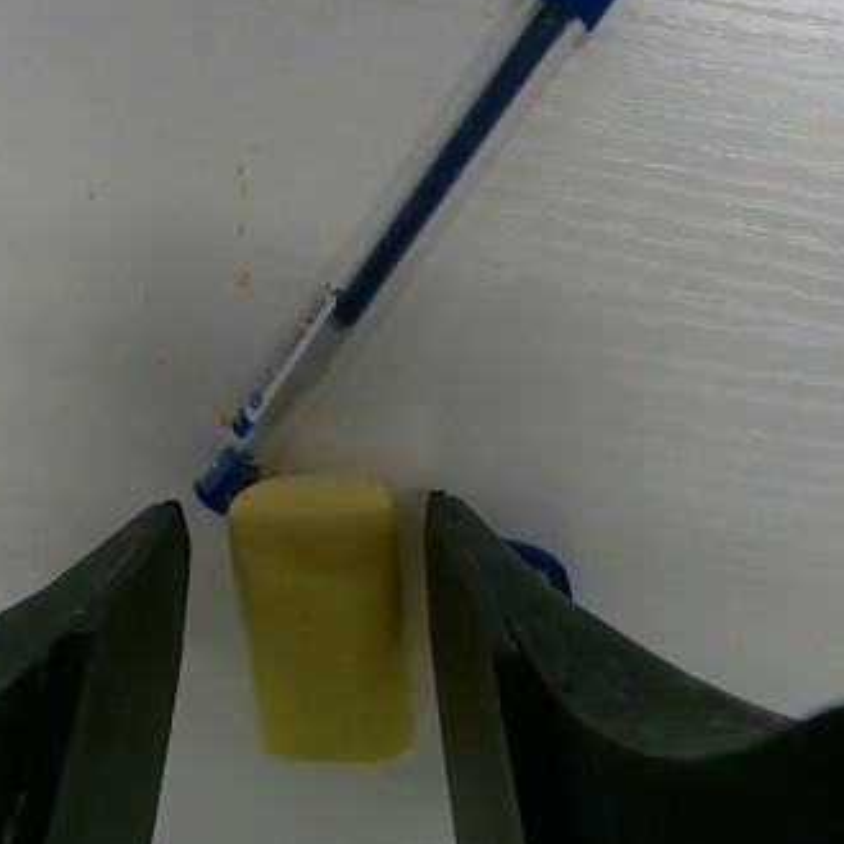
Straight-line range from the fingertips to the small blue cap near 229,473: 0.5 inches.
